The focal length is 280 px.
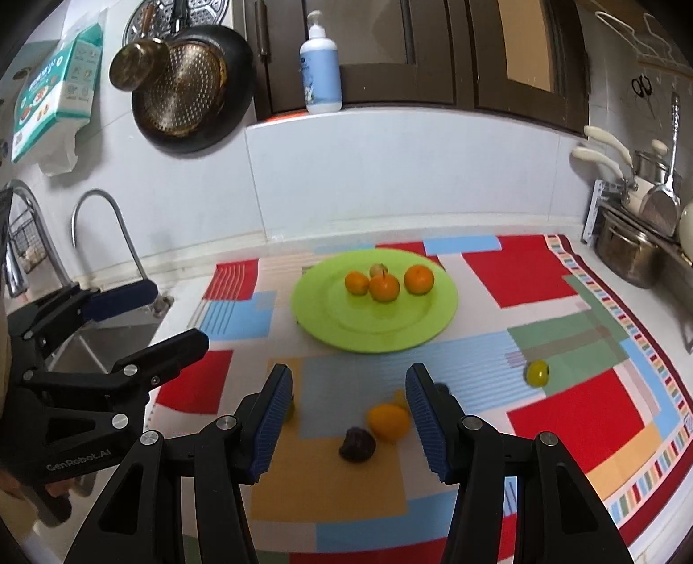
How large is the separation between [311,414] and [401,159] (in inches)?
15.33

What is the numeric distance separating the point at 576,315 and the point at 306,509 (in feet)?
1.388

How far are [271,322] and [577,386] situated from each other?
395 mm

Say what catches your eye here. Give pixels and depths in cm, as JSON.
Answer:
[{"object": "pump bottle", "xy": [320, 65], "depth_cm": 32.1}, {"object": "yellow fruit", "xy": [537, 373], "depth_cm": 22.0}, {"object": "pan", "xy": [189, 92], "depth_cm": 27.9}, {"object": "small pale fruit", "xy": [378, 270], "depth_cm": 39.1}, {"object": "green plate", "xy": [367, 331], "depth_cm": 32.2}, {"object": "dark fruit", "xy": [357, 443], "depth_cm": 19.0}]

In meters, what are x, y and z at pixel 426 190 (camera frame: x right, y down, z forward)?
(0.139, -0.159, 0.444)

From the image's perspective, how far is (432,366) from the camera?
0.898ft

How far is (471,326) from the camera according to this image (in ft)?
1.038

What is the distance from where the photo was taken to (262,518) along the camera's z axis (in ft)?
0.499

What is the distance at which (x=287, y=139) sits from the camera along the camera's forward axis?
1.258 ft

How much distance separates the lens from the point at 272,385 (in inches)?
3.86

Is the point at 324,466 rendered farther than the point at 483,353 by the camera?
No

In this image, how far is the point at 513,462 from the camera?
57 mm

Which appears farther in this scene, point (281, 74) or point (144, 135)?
point (281, 74)

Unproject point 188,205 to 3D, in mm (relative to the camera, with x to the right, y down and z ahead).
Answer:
(-284, -142, 424)

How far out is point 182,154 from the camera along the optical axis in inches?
14.58

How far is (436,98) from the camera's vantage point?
406 millimetres

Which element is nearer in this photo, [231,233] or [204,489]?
[204,489]

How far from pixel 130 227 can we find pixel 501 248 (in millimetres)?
733
